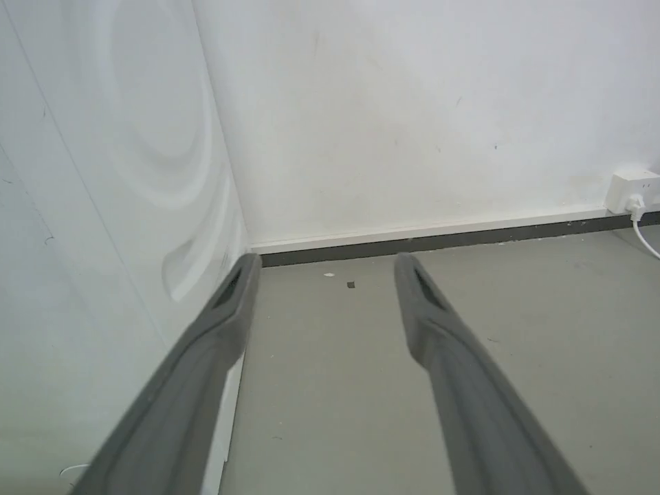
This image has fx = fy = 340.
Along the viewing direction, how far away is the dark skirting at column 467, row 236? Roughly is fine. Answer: Approx. 0.84 m.
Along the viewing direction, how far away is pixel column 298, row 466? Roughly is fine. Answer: Approx. 0.48 m.
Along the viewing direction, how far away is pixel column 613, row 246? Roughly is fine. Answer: Approx. 0.81 m.
